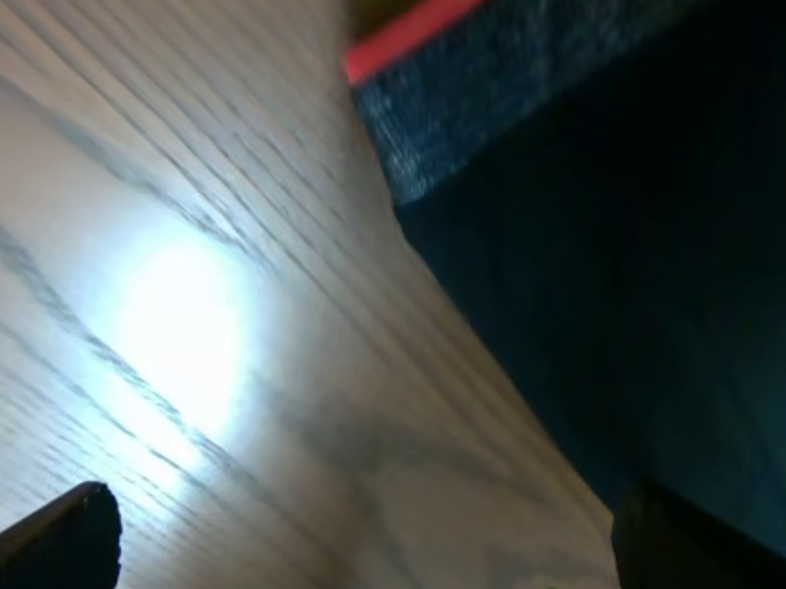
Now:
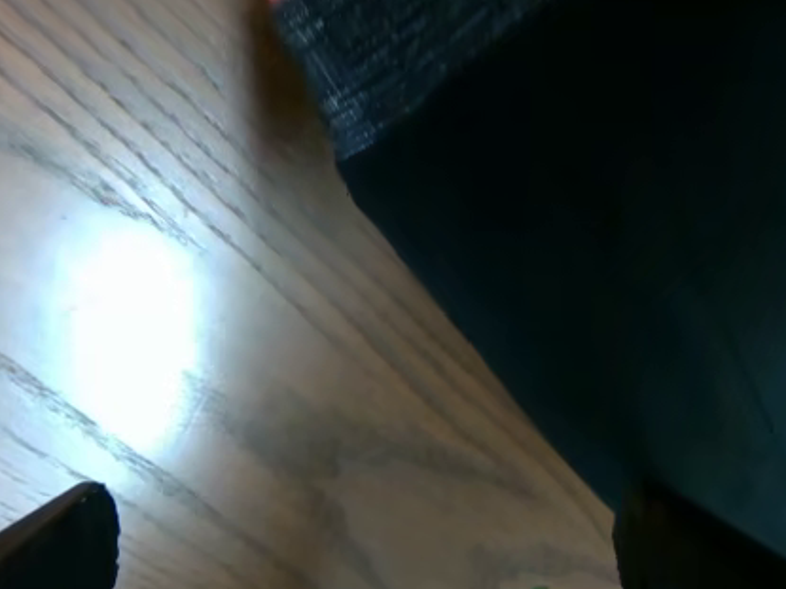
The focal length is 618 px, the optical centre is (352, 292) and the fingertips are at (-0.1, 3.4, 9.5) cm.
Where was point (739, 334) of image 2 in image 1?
[733, 367]
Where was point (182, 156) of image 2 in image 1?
[270, 196]
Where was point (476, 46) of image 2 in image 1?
[510, 120]
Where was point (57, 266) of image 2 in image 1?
[160, 278]
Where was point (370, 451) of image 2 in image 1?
[406, 452]
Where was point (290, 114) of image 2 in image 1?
[361, 167]
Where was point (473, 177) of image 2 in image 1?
[505, 223]
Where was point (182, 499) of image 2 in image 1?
[244, 483]
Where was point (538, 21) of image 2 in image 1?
[562, 102]
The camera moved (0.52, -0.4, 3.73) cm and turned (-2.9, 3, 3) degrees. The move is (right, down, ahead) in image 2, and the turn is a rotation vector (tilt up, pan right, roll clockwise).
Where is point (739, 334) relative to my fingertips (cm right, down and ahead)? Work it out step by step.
Match in image 1: (733, 367)
Lens distortion: small
With the camera's turn undone = (733, 367) rotated by (2.9, -3, -3) degrees = (691, 315)
Shift in x = 691 - 739 = -48 px
Pixels from centre = 691 - 352 = 339 px
Depth = (focal length × move right - pixels from centre × move ahead) / shift = (618 × 0.52 - 339 × 3.73) / (-48) = (321.36 - 1264.47) / (-48) = -943.11 / (-48) = 19.6 cm
Right of the camera = (x - centre x) × depth / focal length = (739 - 352) × 19.6 / 618 = 12.3 cm
Down from the camera = (y - centre y) × depth / focal length = (334 - 292) × 19.6 / 618 = 1.3 cm
From the fingertips = (right, down, depth) - fingertips = (12.3, 1.3, 19.6) - (-0.1, 3.4, 9.5) = (12.4, -2.1, 10.1) cm
Between the fingers? no
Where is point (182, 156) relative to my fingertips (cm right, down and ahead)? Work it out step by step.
Match in image 1: (270, 196)
Lens distortion: small
With the camera's turn undone = (270, 196) rotated by (2.9, -3, -3) degrees = (230, 168)
Shift in x = 230 - 182 = 48 px
Pixels from centre = 230 - 352 = -122 px
Depth = (focal length × move right - pixels from centre × move ahead) / shift = (618 × 0.52 - (-122) × 3.73) / 48 = (321.36 - (-455.06)) / 48 = 776.42 / 48 = 16.2 cm
Right of the camera = (x - centre x) × depth / focal length = (182 - 352) × 16.2 / 618 = -4.5 cm
Down from the camera = (y - centre y) × depth / focal length = (156 - 292) × 16.2 / 618 = -3.6 cm
From the fingertips = (right, down, depth) - fingertips = (-4.5, -3.6, 16.2) - (-0.1, 3.4, 9.5) = (-4.4, -7.0, 6.7) cm
Between the fingers? no
